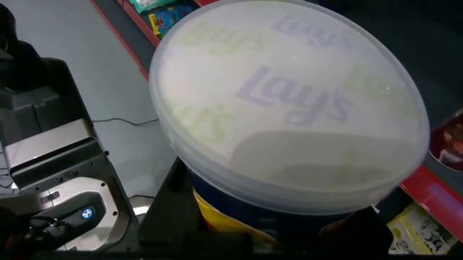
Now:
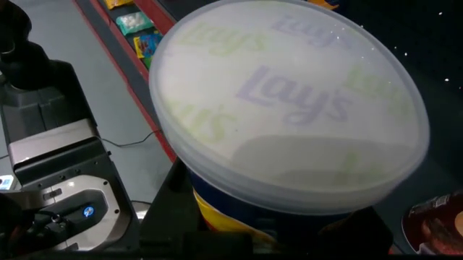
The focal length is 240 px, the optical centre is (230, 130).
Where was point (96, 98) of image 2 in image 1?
[109, 79]
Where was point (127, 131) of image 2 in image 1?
[141, 110]
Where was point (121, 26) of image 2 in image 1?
[135, 4]
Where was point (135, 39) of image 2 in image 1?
[150, 16]
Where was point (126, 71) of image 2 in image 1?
[136, 52]
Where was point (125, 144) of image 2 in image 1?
[140, 123]
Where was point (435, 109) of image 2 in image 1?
[448, 55]
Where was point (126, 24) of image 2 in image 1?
[139, 2]
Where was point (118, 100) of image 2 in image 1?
[130, 81]
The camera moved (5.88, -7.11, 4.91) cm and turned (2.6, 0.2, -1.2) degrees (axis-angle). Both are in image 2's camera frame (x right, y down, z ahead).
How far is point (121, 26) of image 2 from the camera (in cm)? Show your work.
In image 1: (135, 4)
Lens distortion: small
With the camera's turn undone = (135, 4) rotated by (-2.6, -0.2, 1.2) degrees = (139, 16)
Parallax in x = 139 - 121 = 18 px
Pixels from centre = 139 - 230 = -91 px
Depth = (focal length · move right - pixels from centre · move ahead) / parallax = (240 · 5.88 - (-91) · 4.91) / 18 = (1411.2 - (-446.81)) / 18 = 1858.01 / 18 = 103.2 cm
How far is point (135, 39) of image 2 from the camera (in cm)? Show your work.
In image 1: (150, 16)
Lens distortion: small
With the camera's turn undone = (150, 16) rotated by (-2.6, -0.2, 1.2) degrees = (153, 27)
Parallax in x = 153 - 135 = 18 px
Pixels from centre = 153 - 230 = -77 px
Depth = (focal length · move right - pixels from centre · move ahead) / parallax = (240 · 5.88 - (-77) · 4.91) / 18 = (1411.2 - (-378.07)) / 18 = 1789.27 / 18 = 99.4 cm
